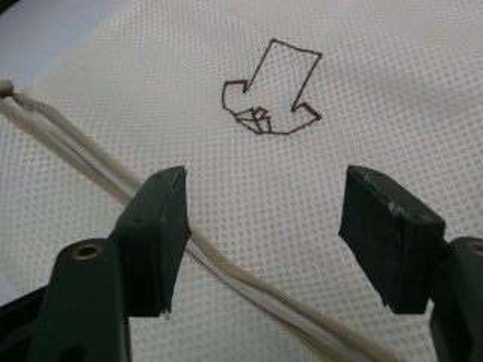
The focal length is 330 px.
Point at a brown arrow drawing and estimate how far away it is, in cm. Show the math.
Pixel: (270, 91)
Endpoints: (224, 85), (307, 87)
Size in the image = √((307 - 224)² + (87 - 85)²) = 83 px
Physical size ≈ 5.0 cm
Distance from the camera = focal length × physical size / size in the image = 330 × 5.0 / 83 = 19.9 cm
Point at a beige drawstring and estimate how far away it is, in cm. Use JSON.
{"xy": [80, 160], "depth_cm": 16.5}
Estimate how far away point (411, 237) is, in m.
0.072
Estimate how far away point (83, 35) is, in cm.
24.6
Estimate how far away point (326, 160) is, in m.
0.171
